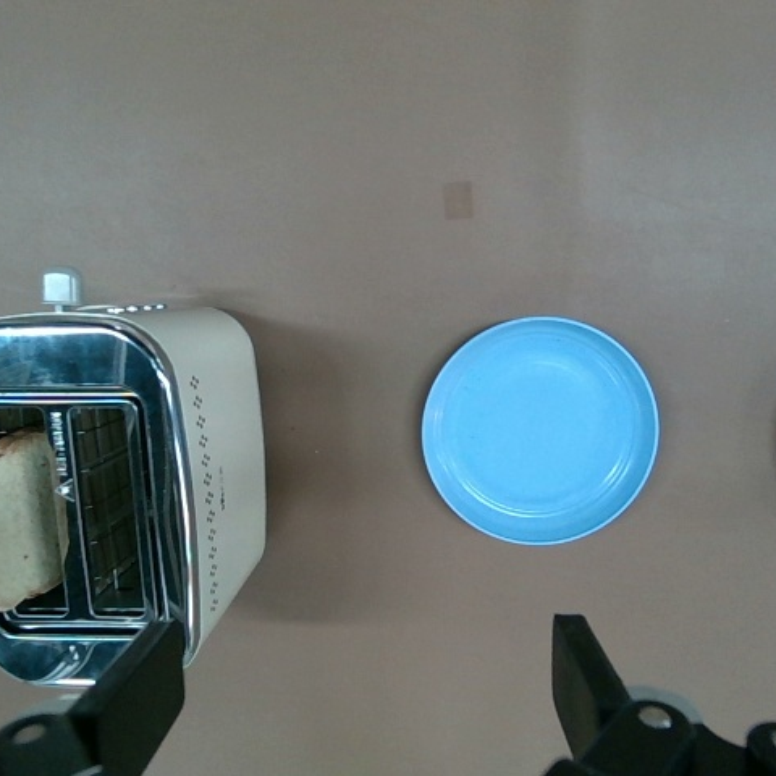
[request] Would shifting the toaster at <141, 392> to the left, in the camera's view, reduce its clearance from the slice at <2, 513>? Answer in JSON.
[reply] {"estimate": "yes"}
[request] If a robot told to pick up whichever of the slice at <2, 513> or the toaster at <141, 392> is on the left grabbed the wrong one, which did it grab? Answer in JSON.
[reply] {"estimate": "the toaster"}
